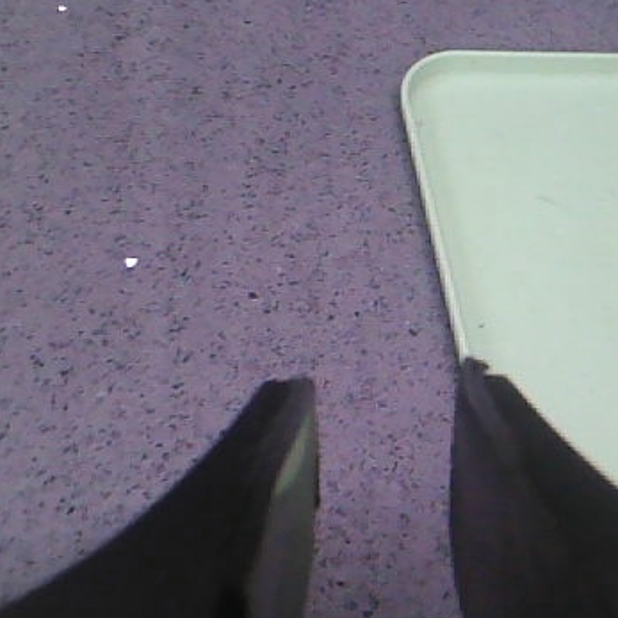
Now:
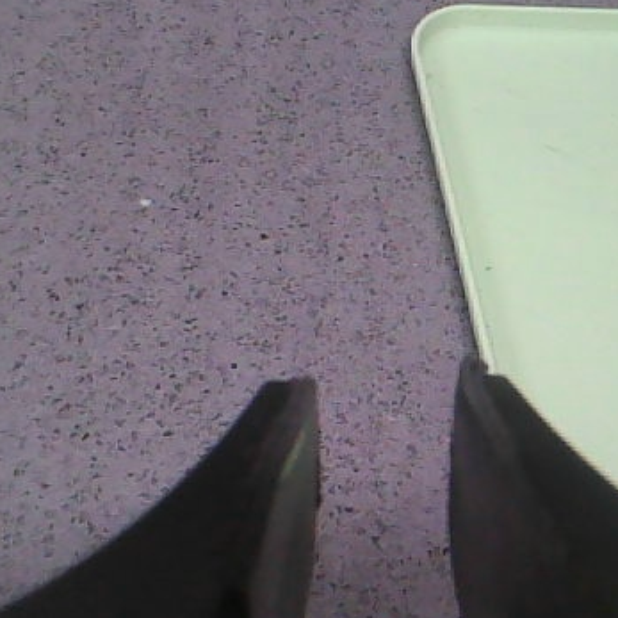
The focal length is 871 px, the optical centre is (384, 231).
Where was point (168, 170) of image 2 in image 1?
[154, 227]
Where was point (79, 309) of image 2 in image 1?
[64, 375]
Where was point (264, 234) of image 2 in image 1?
[253, 293]
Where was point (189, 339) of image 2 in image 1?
[176, 405]
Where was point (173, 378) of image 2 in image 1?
[160, 447]
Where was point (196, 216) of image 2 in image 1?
[184, 275]
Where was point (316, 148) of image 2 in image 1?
[305, 201]
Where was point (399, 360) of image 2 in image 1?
[391, 424]
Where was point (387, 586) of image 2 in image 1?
out of view
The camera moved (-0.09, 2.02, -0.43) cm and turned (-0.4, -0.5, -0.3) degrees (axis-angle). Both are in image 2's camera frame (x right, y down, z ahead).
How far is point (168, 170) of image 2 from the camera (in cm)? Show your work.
Match in image 1: (154, 227)
Lens distortion: small
Corrected for the turn = (154, 227) rotated by (0.4, 0.5, 0.3) degrees = (162, 220)
Parallax in y = 220 - 170 = 50 px
Pixels from centre = 220 - 231 = -11 px
Depth = (focal length · move down - pixels from centre · move ahead) / parallax = (871 · 2.02 - (-11) · (-0.43)) / 50 = (1759.42 - 4.73) / 50 = 1754.69 / 50 = 35.1 cm
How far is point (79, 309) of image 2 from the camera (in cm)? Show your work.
Match in image 1: (64, 375)
Lens distortion: small
Corrected for the turn = (64, 375) rotated by (0.4, 0.5, 0.3) degrees = (72, 367)
Parallax in y = 367 - 309 = 58 px
Pixels from centre = 367 - 231 = 136 px
Depth = (focal length · move down - pixels from centre · move ahead) / parallax = (871 · 2.02 - 136 · (-0.43)) / 58 = (1759.42 - (-58.48)) / 58 = 1817.9 / 58 = 31.3 cm
